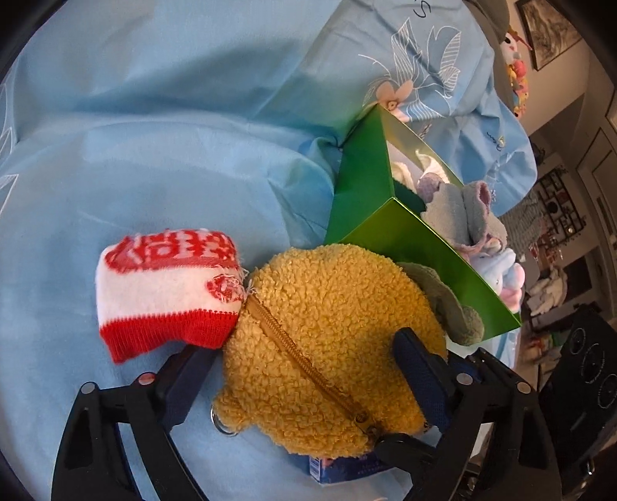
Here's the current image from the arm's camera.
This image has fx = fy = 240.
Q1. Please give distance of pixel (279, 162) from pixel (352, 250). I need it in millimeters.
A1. Close to 100 mm.

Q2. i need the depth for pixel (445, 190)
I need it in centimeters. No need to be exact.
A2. Estimated at 18 cm.

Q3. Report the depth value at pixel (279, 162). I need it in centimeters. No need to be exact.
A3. Close to 18 cm.

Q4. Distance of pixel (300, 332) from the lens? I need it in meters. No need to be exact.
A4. It's 0.10 m away.

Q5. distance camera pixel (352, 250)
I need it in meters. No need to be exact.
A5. I'd say 0.14 m.

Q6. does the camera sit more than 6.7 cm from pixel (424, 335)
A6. Yes

